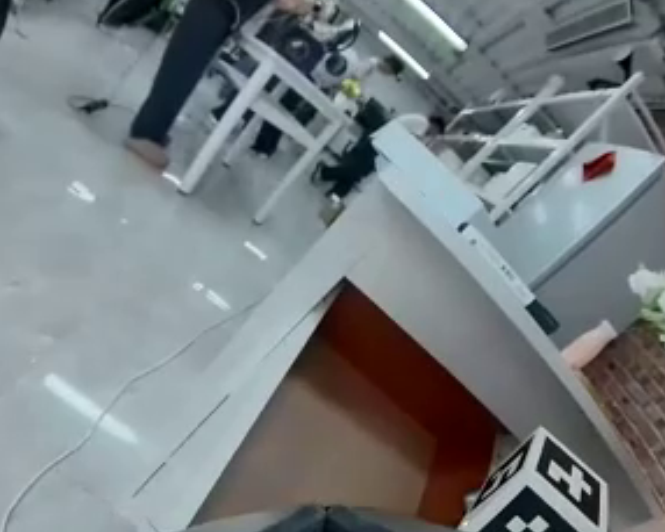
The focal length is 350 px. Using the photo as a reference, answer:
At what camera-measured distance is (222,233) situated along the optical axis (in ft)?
5.52

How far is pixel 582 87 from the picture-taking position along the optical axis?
279.6cm

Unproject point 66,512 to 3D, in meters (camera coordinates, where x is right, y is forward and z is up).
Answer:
(-0.494, 0.446, -0.432)

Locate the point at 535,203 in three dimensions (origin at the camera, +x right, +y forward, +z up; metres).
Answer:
(0.936, 1.539, 0.315)

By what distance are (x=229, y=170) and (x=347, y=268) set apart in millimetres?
2346

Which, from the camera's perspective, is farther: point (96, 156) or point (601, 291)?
point (96, 156)

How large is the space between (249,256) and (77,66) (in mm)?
1976

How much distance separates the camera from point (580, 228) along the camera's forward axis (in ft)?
3.93

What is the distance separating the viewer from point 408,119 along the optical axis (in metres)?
3.76

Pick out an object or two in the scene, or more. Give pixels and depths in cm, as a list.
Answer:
- drawer (326, 419): 38.5 cm

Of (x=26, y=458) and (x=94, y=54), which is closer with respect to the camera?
(x=26, y=458)

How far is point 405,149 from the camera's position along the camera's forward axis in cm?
62.7

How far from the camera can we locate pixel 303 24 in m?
1.89

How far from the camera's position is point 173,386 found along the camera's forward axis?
0.84 m

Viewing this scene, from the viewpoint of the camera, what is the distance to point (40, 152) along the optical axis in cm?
115.3

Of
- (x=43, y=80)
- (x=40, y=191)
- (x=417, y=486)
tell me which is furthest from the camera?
(x=43, y=80)

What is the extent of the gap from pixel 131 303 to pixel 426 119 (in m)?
3.65

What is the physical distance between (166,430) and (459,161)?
3056 mm
